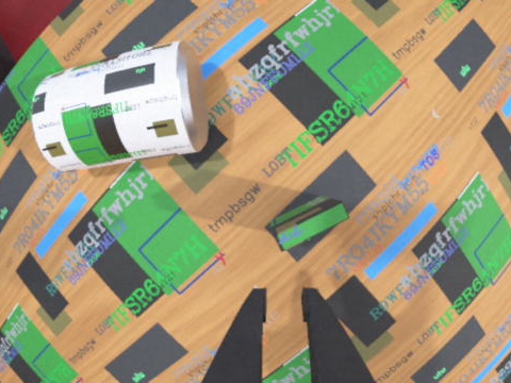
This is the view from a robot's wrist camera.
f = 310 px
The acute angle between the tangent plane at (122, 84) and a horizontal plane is 4°.
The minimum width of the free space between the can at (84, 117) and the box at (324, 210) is 6.7 centimeters.
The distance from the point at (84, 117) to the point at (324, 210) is 14.7 centimeters.
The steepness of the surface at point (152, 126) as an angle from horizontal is 39°.
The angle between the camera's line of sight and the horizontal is 88°.
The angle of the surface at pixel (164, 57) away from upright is 66°.
